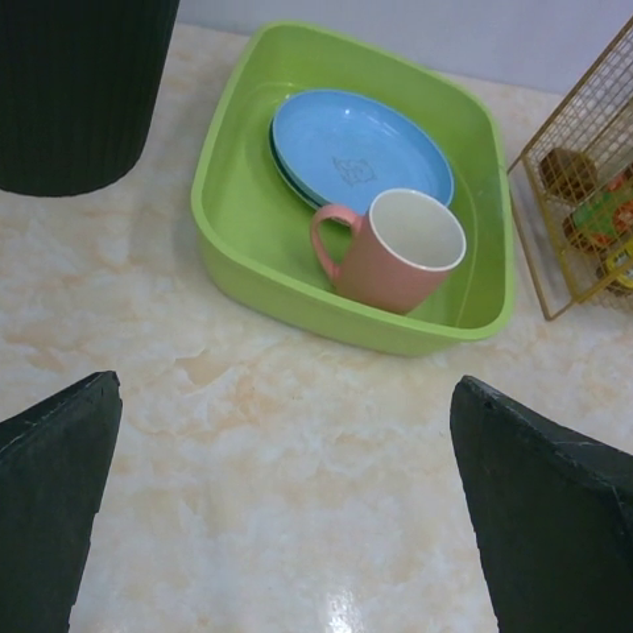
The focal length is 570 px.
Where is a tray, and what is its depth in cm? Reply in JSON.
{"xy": [344, 336], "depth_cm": 46.4}
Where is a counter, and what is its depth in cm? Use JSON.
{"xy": [277, 435], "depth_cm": 42.7}
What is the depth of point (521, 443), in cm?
10.4
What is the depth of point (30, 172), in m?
0.452
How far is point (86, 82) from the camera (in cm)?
38.4
